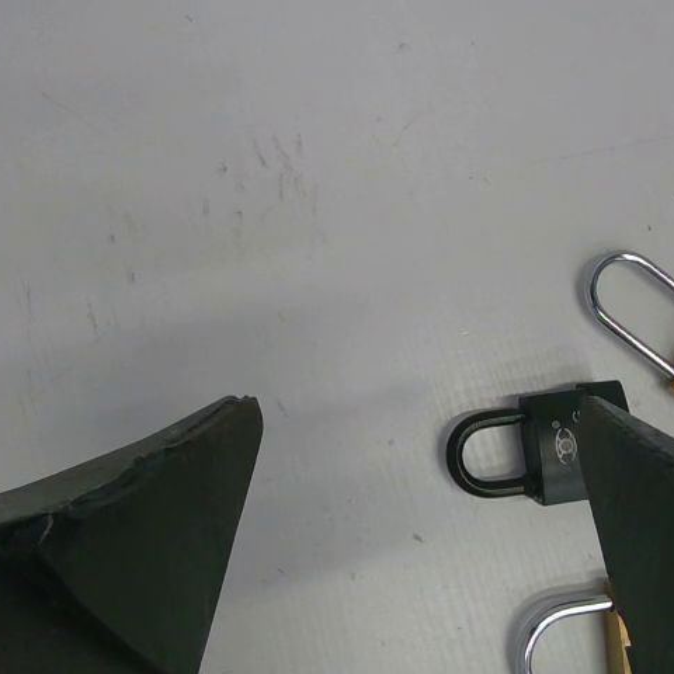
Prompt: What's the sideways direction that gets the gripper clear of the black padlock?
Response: left

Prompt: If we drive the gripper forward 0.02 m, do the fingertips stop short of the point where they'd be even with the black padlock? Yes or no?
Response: Yes

